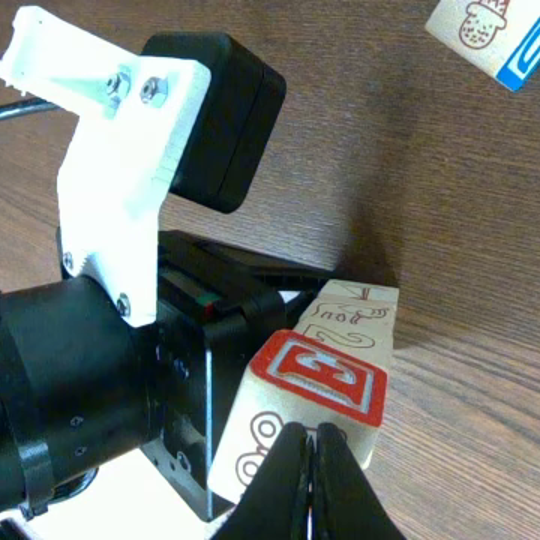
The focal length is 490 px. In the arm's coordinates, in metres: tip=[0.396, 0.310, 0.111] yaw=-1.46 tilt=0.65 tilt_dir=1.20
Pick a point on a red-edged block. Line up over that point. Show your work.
Red-edged block: at (300, 365)
Going straight down, the gripper lands at: (361, 407)
Gap right in the picture ≈ -0.017 m
Gap up in the picture ≈ 0.006 m
Picture right, in the arm's axes = (cos(yaw), sin(yaw)) = (cos(-1.46), sin(-1.46)) = (0.111, -0.994)
Picture up, in the arm's axes = (-sin(yaw), cos(yaw)) = (0.994, 0.111)
Move = gap right × picture right + gap up × picture up = -0.017 × (0.111, -0.994) + 0.006 × (0.994, 0.111) = (0.004, 0.018) m
Target = tip + move = (0.396, 0.310) + (0.004, 0.018) = (0.400, 0.328) m
Length of the move = √(0.004² + 0.018²) = 0.018 m
Lined up before moving (within 0.02 m)? 0.018 < 0.02, so yes
